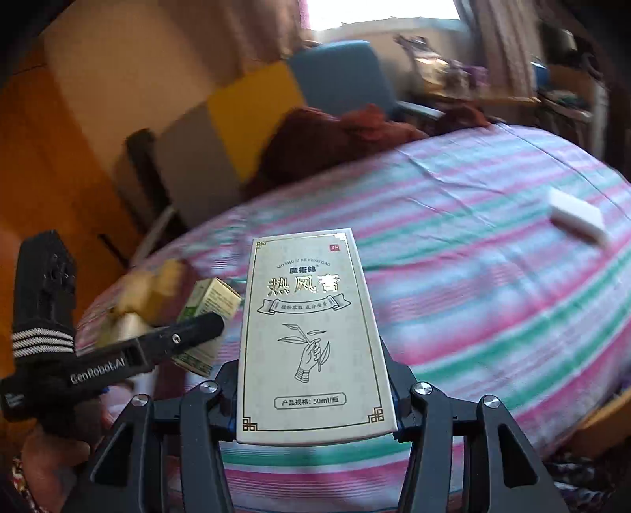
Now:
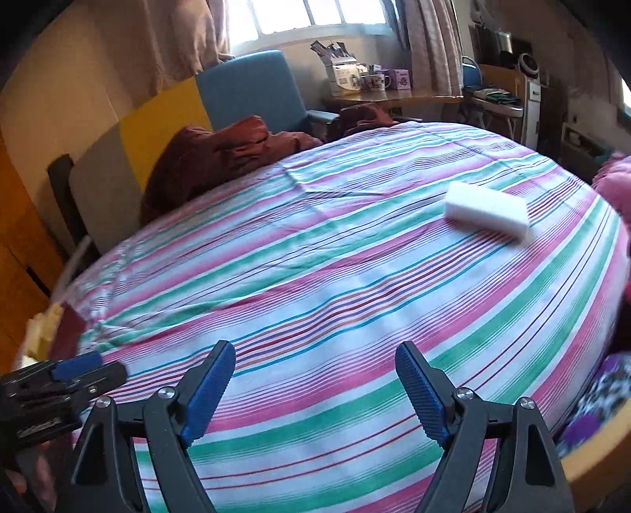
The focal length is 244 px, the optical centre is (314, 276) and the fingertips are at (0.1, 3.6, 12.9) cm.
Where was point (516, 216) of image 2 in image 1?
[596, 223]
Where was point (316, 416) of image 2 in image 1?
[490, 347]
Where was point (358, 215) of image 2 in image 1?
[486, 205]
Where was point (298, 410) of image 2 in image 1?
[477, 343]
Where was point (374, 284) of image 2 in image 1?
[511, 260]
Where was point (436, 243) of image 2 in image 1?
[545, 236]
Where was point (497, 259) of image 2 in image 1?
[585, 254]
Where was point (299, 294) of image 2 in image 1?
[459, 261]
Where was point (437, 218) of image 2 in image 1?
[542, 216]
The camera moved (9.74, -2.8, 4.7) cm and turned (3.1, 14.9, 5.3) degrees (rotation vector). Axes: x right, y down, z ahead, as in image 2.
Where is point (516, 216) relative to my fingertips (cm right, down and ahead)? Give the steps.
Match in image 1: (596, 223)
Lens distortion: too large to triangulate
Depth by eye ≈ 17.1 cm
Right of the camera ≈ 19.7 cm
Down from the camera ≈ -5.9 cm
From the fingertips = (right, down, depth) - fingertips = (19.7, -5.9, 17.1) - (0.1, 3.6, 12.9) = (19.6, -9.5, 4.2) cm
Between the fingers? no
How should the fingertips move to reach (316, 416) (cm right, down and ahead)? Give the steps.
Match in image 1: (490, 347)
Lens distortion: too large to triangulate
Depth by eye ≈ 12.6 cm
Right of the camera ≈ 0.1 cm
Down from the camera ≈ 8.2 cm
From the fingertips = (right, down, depth) - fingertips = (0.1, 8.2, 12.6) - (0.1, 3.6, 12.9) = (0.0, 4.6, -0.3) cm
Between the fingers? no
